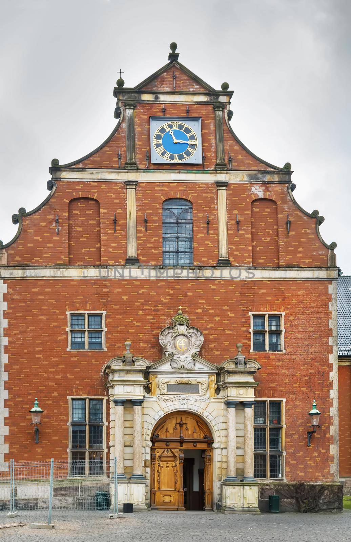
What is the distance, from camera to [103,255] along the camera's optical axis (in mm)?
29016

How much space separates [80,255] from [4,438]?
6321 mm

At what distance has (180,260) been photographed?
2953cm

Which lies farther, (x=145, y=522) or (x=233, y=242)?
(x=233, y=242)

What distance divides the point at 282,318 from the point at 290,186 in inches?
183

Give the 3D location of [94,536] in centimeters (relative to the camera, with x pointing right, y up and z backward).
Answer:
(-191, -622, -2075)

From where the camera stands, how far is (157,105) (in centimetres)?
3033

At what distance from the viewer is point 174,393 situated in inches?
1083

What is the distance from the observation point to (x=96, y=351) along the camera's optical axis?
28484 mm

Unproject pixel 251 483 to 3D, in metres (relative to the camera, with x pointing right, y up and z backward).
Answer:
(2.28, -6.36, -26.59)

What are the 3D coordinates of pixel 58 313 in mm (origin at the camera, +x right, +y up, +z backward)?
(-3770, -1362, -28656)

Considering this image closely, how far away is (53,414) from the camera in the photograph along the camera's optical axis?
2797 cm

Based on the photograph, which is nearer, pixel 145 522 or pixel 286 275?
pixel 145 522

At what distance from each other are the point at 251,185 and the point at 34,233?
7.48 metres

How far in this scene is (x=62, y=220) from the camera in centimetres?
2916

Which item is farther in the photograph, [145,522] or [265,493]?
[265,493]

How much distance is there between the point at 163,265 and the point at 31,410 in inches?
248

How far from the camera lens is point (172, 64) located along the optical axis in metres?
30.8

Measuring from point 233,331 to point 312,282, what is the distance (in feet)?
10.3

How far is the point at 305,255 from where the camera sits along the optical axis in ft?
97.9

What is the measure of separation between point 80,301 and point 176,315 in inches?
123
